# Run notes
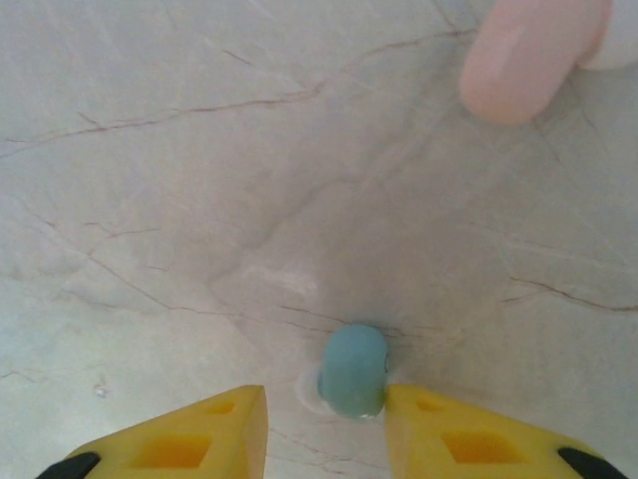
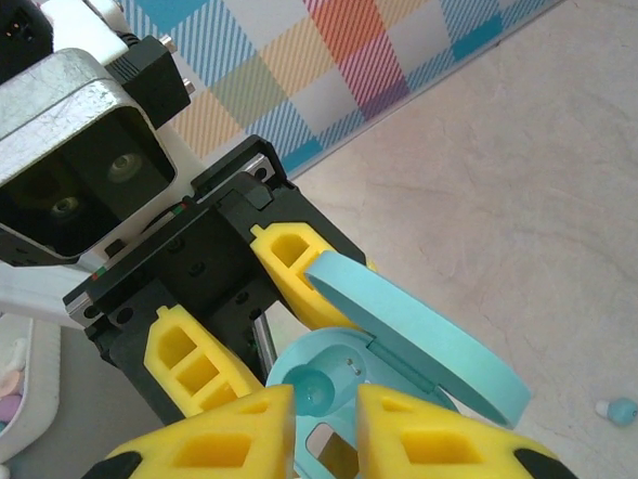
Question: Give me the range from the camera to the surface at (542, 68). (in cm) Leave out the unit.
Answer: 55.4

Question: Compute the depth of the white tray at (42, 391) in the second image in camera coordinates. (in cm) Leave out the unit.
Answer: 61.7

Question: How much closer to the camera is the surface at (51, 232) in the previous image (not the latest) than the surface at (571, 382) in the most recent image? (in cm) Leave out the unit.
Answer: 22.9

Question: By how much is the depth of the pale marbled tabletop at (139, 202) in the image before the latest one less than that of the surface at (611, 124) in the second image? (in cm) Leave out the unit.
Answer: 35.5

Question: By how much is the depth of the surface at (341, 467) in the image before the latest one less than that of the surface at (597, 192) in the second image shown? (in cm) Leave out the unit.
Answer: 31.8

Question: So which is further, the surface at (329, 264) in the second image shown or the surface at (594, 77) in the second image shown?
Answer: surface at (594, 77) in the second image shown

